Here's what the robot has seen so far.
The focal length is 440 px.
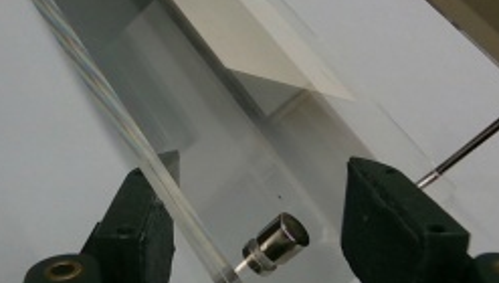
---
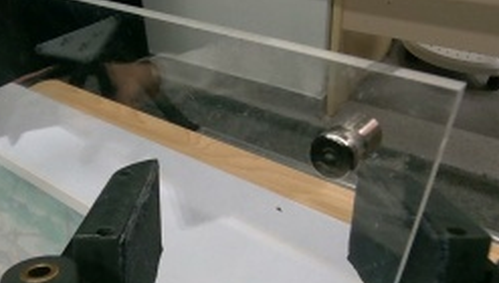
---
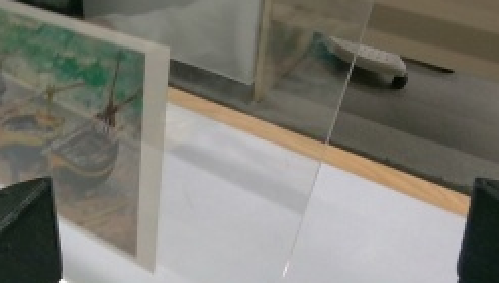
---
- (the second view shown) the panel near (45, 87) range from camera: 12.9 centimeters
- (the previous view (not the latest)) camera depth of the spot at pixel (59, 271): 6.4 centimeters
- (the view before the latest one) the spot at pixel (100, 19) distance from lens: 10.6 centimeters
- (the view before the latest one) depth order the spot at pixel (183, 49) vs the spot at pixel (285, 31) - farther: the spot at pixel (285, 31)
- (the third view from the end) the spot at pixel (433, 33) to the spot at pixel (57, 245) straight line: 40.2 centimeters
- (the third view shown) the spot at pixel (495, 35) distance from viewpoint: 121.8 centimeters
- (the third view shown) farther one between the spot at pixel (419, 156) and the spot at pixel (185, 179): the spot at pixel (419, 156)
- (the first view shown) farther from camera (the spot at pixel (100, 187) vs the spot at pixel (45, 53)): the spot at pixel (45, 53)
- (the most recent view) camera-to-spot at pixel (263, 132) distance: 18.4 centimeters
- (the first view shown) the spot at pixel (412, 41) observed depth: 40.6 centimeters
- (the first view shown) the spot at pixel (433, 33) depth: 44.1 centimeters
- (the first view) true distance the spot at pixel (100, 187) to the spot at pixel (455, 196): 21.5 centimeters
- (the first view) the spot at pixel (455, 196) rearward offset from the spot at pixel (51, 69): 7.5 centimeters
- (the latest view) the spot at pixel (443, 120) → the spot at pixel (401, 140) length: 24.9 centimeters
